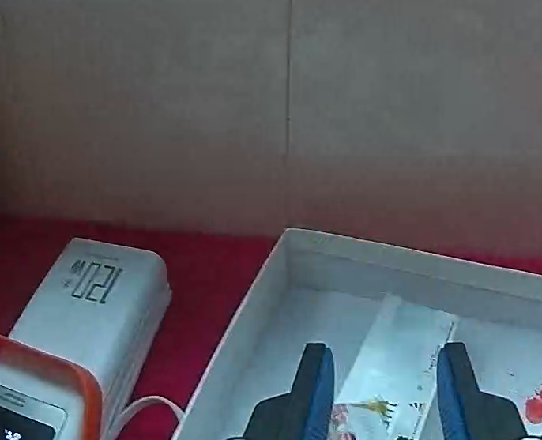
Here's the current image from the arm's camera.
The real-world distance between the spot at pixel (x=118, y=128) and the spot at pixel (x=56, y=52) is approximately 6.7 cm.
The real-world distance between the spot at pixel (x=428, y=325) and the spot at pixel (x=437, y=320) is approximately 0.7 cm.
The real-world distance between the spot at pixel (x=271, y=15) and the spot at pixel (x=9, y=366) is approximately 22.8 cm.
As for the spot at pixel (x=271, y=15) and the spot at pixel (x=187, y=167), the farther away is the spot at pixel (x=187, y=167).
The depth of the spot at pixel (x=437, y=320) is 24.1 cm.
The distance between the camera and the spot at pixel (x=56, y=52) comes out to 28.0 cm.
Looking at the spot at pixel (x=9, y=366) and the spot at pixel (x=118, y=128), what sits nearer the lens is the spot at pixel (x=9, y=366).
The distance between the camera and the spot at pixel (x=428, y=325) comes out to 23.9 cm.
